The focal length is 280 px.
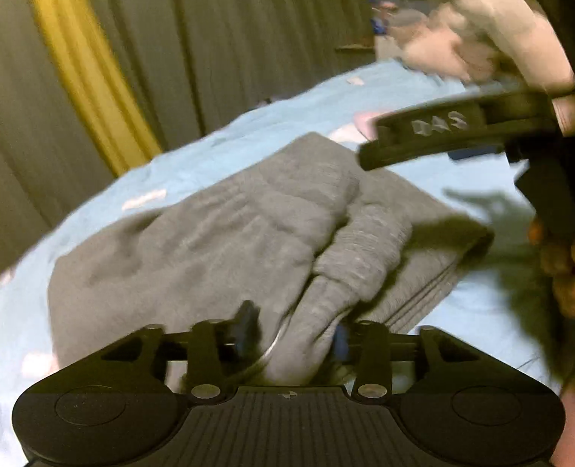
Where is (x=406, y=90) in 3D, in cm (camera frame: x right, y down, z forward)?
(24.0, -29.2, 48.0)

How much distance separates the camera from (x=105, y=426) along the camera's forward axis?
3.9cm

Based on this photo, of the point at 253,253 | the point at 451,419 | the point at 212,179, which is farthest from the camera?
the point at 212,179

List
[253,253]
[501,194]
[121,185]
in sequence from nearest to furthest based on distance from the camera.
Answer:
[253,253]
[501,194]
[121,185]

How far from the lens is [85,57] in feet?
2.284

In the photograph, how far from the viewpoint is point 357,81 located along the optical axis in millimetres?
591

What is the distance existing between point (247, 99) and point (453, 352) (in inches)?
51.29

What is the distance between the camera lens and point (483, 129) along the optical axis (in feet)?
0.342

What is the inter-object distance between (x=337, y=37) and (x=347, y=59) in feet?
0.473

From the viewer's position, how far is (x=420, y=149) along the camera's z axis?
121 mm

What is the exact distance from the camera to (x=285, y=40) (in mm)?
1104

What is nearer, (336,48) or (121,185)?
(121,185)

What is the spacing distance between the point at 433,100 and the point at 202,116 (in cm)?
98.1

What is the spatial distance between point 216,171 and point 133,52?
3.100ft

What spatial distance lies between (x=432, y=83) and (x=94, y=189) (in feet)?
4.013

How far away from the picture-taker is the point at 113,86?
825 millimetres

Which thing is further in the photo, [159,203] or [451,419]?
[159,203]

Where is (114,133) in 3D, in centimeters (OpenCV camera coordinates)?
(-68.2, -39.8, 90.3)

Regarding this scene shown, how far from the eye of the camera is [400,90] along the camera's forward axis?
1.600 ft

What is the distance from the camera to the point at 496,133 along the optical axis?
101 millimetres

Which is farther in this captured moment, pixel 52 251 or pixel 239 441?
pixel 52 251

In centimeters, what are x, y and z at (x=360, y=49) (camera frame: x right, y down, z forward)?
(35.1, -89.2, 111.0)

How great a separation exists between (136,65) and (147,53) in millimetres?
69
